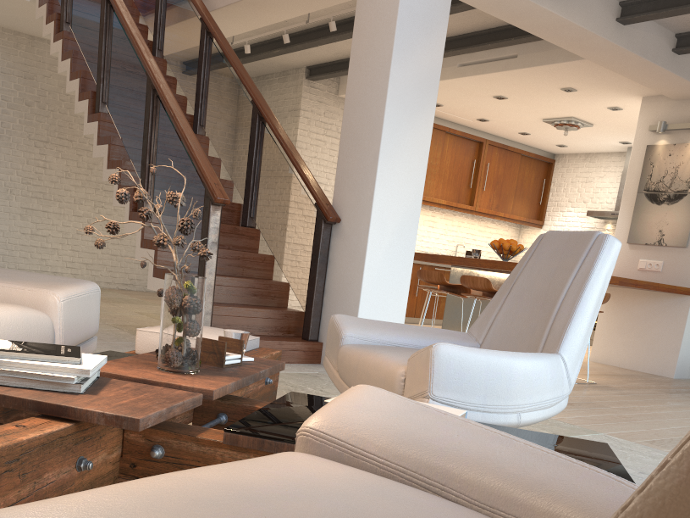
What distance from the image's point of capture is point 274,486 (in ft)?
3.28

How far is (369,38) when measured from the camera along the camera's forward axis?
209 inches

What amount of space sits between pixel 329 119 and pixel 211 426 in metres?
8.42

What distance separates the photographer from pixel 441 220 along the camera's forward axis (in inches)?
458

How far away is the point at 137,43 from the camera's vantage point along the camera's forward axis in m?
5.85

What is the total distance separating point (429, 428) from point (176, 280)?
1.07 meters

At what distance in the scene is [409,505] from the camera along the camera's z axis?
101 centimetres

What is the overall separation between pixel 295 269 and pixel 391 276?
0.78m

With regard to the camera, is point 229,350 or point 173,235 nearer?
point 229,350

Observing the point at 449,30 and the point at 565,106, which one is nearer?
the point at 449,30

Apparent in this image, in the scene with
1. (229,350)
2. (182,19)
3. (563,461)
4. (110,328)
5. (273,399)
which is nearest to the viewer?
(563,461)

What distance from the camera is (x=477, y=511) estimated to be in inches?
41.3

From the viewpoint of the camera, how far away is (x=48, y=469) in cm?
144

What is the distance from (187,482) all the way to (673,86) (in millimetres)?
7641

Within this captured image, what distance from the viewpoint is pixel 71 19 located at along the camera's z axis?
7.11 m

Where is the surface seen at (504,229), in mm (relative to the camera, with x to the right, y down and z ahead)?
(2604, -456, 12553)

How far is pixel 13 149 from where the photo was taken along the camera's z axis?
30.2ft

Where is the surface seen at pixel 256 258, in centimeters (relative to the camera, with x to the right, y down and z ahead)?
(-69, 0, 586)

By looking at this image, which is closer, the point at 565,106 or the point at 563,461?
the point at 563,461

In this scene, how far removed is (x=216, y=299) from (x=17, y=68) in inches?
214

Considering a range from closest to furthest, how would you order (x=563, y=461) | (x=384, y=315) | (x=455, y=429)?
1. (x=563, y=461)
2. (x=455, y=429)
3. (x=384, y=315)

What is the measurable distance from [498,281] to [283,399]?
5021 mm

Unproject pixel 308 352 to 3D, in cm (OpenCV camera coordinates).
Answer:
(-26, 66, 531)
